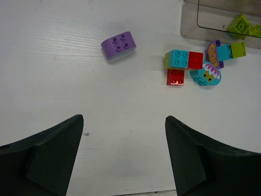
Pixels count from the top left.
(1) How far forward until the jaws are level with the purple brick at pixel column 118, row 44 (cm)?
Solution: 18.1 cm or so.
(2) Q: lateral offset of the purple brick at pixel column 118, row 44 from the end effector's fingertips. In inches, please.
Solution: Estimate: 0.5 in left.
